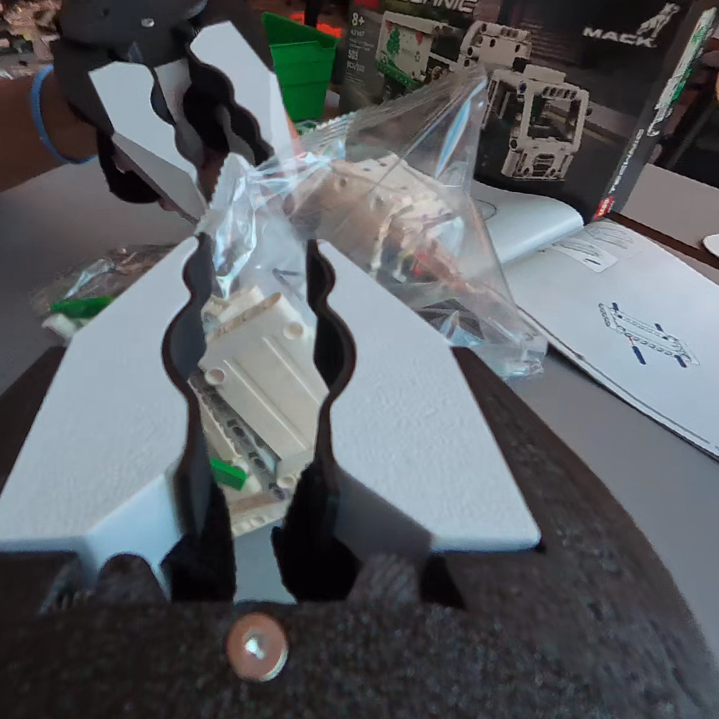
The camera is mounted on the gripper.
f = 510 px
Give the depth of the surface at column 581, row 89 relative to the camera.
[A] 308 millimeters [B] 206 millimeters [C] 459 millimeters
[C] 459 millimeters
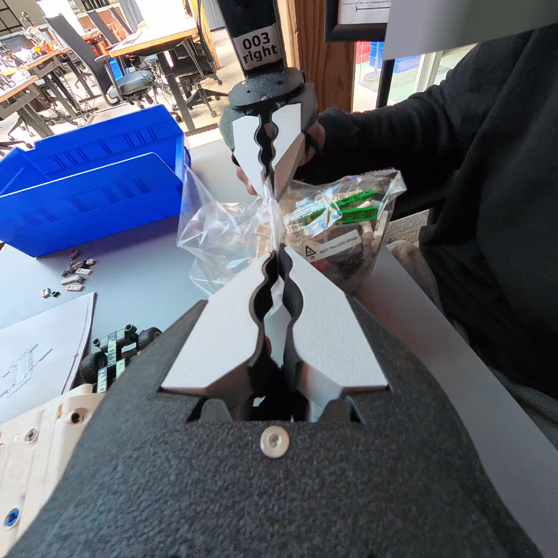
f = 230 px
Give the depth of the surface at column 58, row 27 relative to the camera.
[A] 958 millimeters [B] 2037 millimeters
[B] 2037 millimeters
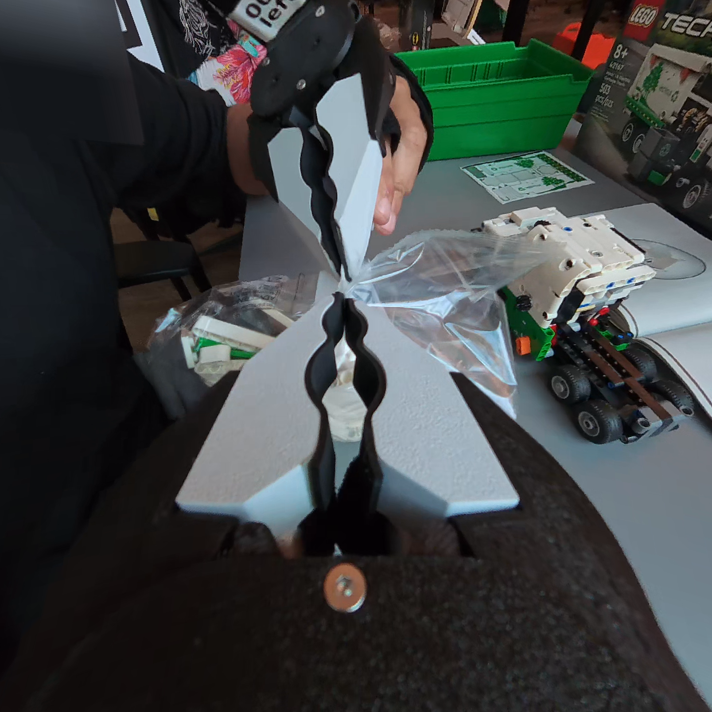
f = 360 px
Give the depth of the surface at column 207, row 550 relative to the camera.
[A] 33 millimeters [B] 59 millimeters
[B] 59 millimeters
